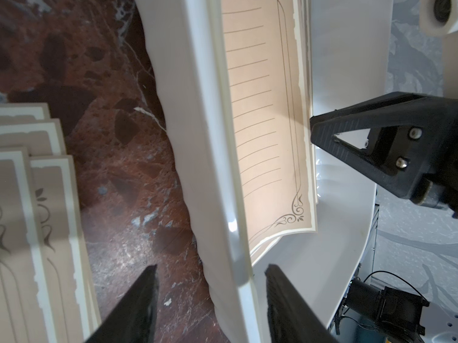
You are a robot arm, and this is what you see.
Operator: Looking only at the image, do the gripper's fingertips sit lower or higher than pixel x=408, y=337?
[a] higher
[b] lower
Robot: a
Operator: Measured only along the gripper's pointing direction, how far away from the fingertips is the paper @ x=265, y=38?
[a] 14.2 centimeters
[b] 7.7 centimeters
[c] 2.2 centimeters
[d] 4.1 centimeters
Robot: a
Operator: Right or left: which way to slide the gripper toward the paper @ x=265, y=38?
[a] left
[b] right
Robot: b
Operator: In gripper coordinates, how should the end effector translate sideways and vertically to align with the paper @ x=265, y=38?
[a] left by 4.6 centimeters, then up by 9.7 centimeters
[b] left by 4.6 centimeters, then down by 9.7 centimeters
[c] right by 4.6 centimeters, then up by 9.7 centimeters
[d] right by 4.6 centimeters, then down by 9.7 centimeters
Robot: c
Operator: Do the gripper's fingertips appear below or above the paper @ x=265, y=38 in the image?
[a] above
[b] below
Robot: b
